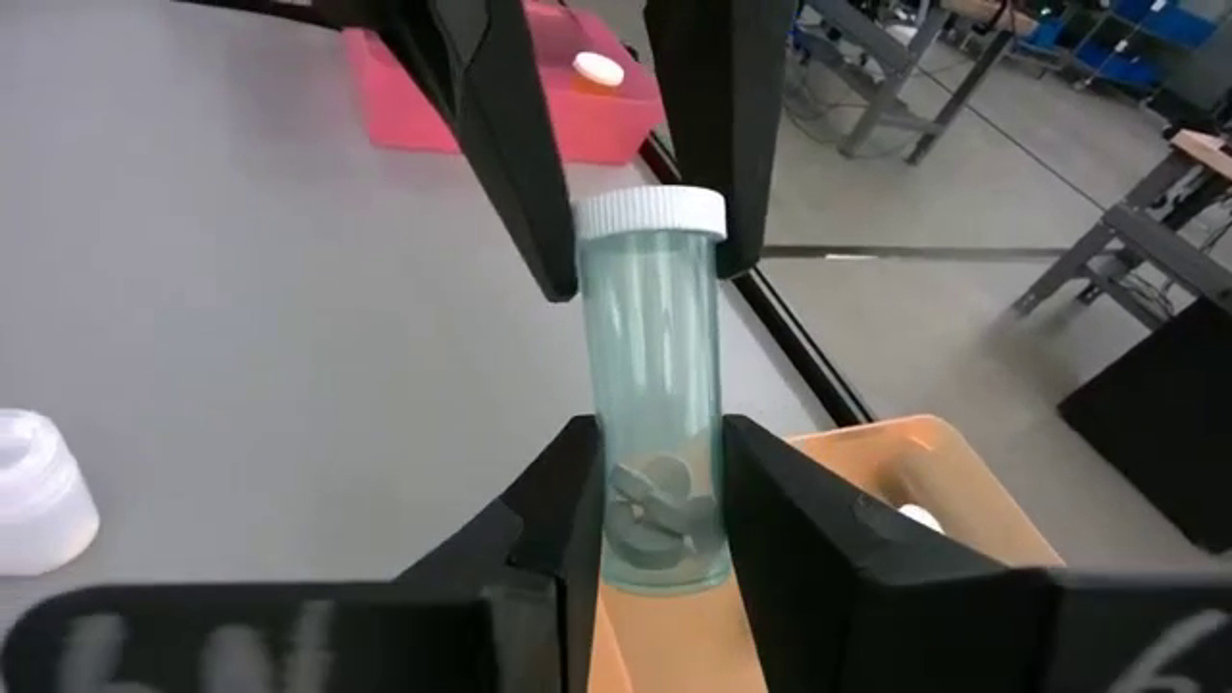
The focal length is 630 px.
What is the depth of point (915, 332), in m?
2.14
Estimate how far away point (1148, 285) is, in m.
2.57
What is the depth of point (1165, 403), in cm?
188.0
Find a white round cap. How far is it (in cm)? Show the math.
Pixel: (597, 66)
Edge pixels: (574, 59), (622, 78)
Span in pixels = √((622 - 574)² + (78 - 59)²) = 52 px
True span ≈ 4.6 cm
Distance = focal length × true span / span in pixels = 630 × 4.6 / 52 = 55.7 cm
